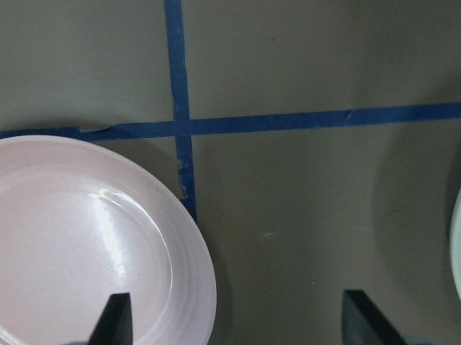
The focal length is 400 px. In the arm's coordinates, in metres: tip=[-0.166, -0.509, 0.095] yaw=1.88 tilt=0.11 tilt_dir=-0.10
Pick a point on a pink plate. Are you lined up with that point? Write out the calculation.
Pink plate: pixel (43, 225)
Spot straight below the gripper: (230, 216)
Offset right in the picture ≈ -0.124 m
Offset up in the picture ≈ -0.006 m
Picture right, in the arm's axes = (cos(yaw), sin(yaw)) = (cos(1.88), sin(1.88)) = (-0.304, 0.953)
Picture up, in the arm's axes = (-sin(yaw), cos(yaw)) = (-0.953, -0.304)
Move = offset right × picture right + offset up × picture up = -0.124 × (-0.304, 0.953) + (-0.006) × (-0.953, -0.304) = (0.043, -0.116) m
Goal = tip + move = (-0.166, -0.509) + (0.043, -0.116) = (-0.123, -0.625) m
Distance to move = √(0.043² + (-0.116)²) = 0.124 m
Lined up (within 0.02 m)? 0.124 ≥ 0.02, so no
